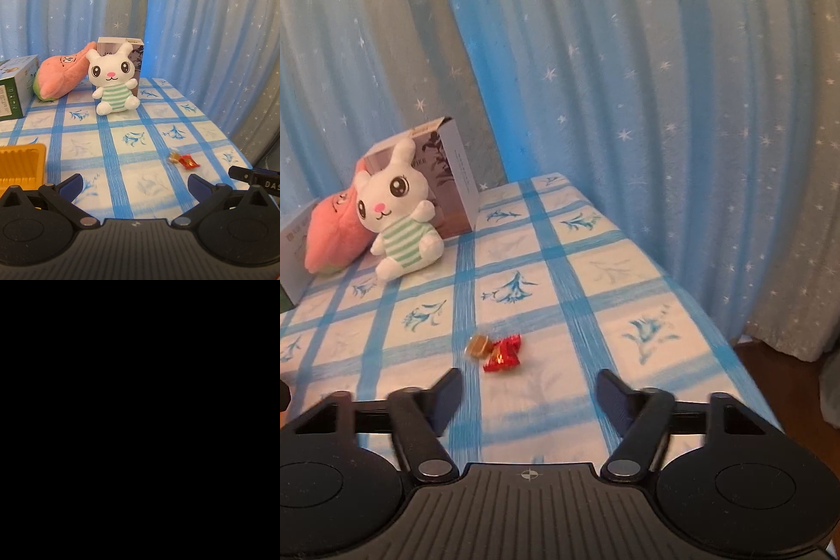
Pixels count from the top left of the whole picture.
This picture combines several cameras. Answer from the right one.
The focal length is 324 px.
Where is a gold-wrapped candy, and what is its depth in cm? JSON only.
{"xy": [478, 345], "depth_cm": 30.8}
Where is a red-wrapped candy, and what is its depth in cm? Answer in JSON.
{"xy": [502, 355], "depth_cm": 28.3}
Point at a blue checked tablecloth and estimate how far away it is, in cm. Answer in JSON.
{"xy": [530, 267], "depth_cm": 40.0}
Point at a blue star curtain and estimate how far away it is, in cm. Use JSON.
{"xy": [659, 129], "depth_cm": 54.5}
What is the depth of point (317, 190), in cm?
73.5
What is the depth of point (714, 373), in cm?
23.3
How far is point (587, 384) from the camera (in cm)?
26.1
